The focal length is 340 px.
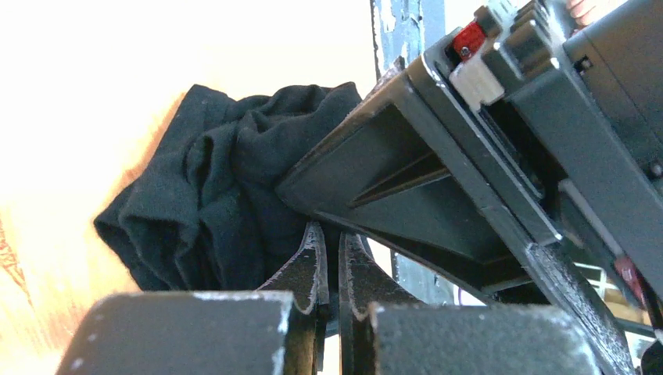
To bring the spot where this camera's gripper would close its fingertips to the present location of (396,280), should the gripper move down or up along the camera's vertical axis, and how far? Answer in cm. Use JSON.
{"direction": "down", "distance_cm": 5.8}

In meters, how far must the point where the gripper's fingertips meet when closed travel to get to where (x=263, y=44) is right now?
0.090

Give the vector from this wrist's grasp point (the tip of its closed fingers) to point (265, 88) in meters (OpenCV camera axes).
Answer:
(-0.032, -0.065, 0.007)

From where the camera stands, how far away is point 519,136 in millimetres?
92

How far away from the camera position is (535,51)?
0.067 m

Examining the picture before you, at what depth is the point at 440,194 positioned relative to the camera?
0.096 metres

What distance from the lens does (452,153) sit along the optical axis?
0.075 m

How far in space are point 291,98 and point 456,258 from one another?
0.292 feet

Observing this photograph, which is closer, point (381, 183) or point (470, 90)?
point (470, 90)

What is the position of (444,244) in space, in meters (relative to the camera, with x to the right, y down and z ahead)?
(0.034, 0.017, 0.108)

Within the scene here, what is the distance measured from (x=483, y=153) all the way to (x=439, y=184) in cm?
2.3

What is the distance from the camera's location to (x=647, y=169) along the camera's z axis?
0.072 meters

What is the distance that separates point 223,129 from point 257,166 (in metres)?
0.019

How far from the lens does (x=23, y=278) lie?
3.73 inches

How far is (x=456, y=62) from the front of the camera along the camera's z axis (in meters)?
0.084

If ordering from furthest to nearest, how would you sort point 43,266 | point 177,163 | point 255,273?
1. point 255,273
2. point 177,163
3. point 43,266

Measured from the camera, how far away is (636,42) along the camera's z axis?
0.237 ft

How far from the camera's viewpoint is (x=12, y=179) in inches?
3.58

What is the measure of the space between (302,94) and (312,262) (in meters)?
0.075

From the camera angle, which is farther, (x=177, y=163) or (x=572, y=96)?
(x=177, y=163)

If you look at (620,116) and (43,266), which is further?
(43,266)

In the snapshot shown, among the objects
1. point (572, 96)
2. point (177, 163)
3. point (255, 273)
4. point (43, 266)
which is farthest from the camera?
point (255, 273)

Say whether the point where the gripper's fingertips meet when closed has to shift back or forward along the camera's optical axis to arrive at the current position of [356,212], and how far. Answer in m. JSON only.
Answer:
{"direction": "back", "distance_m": 0.032}

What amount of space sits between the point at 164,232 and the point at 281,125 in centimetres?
5.6

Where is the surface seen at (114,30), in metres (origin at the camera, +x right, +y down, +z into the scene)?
(-0.071, -0.051, 0.106)

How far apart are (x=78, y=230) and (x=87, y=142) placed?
2.7cm

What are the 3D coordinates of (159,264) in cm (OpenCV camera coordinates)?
(-6.3, 2.6, 11.8)
